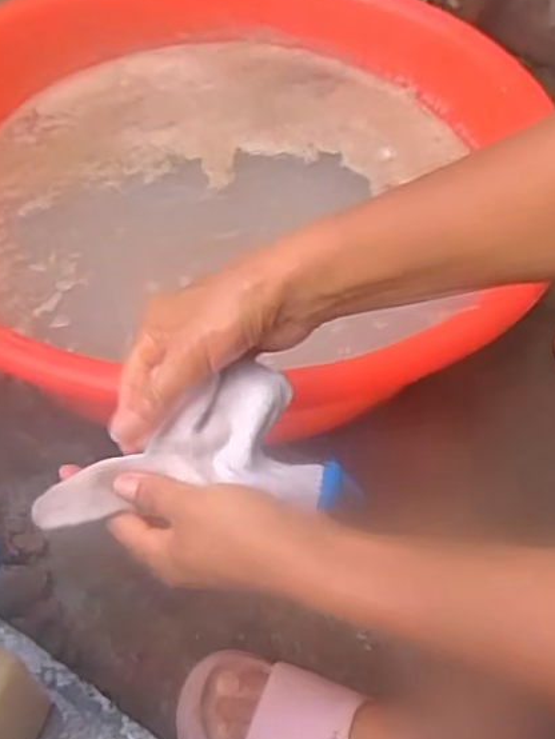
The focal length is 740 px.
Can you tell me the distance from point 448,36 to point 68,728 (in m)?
0.78

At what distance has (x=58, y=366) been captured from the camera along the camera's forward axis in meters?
0.52

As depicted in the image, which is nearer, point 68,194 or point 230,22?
point 68,194

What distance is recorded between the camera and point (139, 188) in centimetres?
78.4

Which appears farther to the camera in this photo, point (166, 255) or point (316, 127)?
point (316, 127)

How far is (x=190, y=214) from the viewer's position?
766mm

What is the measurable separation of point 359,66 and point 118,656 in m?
0.72

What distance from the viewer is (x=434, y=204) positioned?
0.35 m

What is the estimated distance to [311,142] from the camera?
0.84 metres

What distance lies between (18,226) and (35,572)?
1.192ft

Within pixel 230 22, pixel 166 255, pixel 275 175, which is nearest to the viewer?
pixel 166 255

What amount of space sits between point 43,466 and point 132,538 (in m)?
0.32

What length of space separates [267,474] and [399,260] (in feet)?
0.41

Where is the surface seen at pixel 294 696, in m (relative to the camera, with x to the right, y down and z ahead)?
(0.011, 0.214, 0.460)

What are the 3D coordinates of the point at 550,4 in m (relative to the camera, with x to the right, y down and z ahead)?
(0.328, -0.432, 0.989)

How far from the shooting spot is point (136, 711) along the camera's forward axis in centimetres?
48.2

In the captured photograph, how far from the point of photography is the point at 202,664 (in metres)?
0.50

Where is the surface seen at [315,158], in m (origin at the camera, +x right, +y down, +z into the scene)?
(0.038, -0.215, 0.821)

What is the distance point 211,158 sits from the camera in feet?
2.68

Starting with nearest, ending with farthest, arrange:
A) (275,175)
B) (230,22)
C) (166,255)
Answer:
1. (166,255)
2. (275,175)
3. (230,22)

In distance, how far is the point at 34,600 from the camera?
1.716 ft

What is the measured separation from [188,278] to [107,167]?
0.18m

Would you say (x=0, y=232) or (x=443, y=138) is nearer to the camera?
(x=0, y=232)
